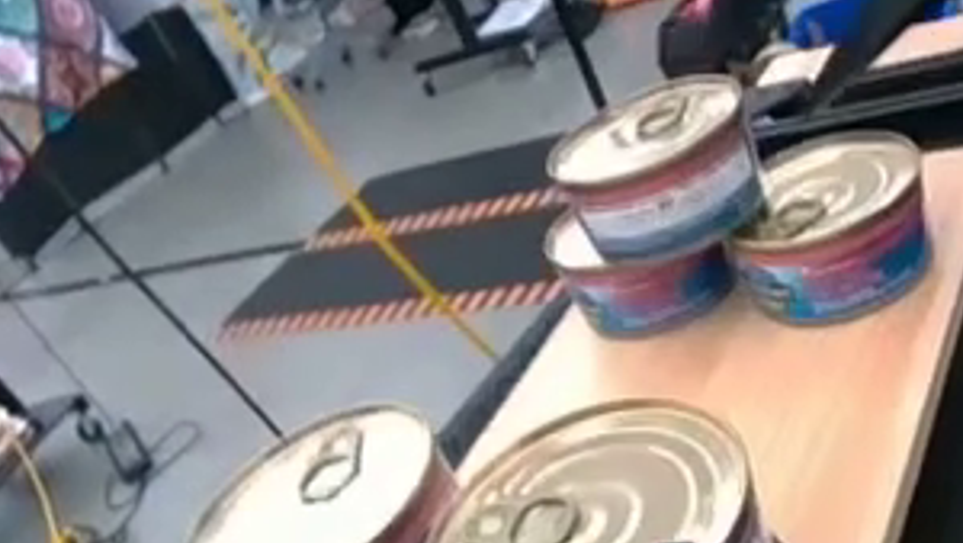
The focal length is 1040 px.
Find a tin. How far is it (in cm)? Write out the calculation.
Pixel: (650, 168)
Edge pixels: (570, 198), (749, 144)
Size in pixels = √((749 - 570)² + (198 - 144)²) = 187 px
Actual size ≈ 7.8 cm
Depth = focal length × actual size / size in pixels = 1040 × 7.8 / 187 = 43.4 cm
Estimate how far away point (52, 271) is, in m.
4.588
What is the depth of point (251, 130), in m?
5.149
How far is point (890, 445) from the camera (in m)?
0.369
